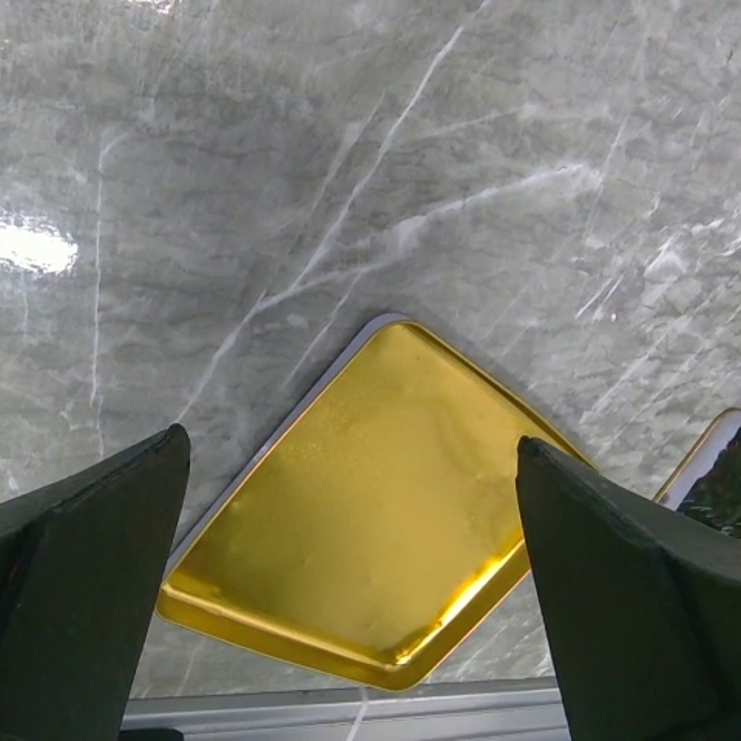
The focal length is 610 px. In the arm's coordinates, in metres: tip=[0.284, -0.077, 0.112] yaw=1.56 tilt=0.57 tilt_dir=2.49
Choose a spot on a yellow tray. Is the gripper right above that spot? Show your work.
Yellow tray: at (365, 541)
Spot straight below the gripper: (268, 313)
Gap right in the image ≈ 0.041 m
Gap up in the image ≈ -0.128 m
Image right, in the arm's axes = (cos(yaw), sin(yaw)) = (cos(1.56), sin(1.56)) = (0.011, 1.000)
Image up, in the arm's axes = (-sin(yaw), cos(yaw)) = (-1.000, 0.011)
Move = gap right × image right + gap up × image up = 0.041 × (0.011, 1.000) + (-0.128) × (-1.000, 0.011) = (0.128, 0.040) m
Target = tip + move = (0.284, -0.077) + (0.128, 0.040) = (0.412, -0.037) m
Distance to move = √(0.128² + 0.040²) = 0.134 m
Lined up (within 0.02 m)? 0.134 ≥ 0.02, so no
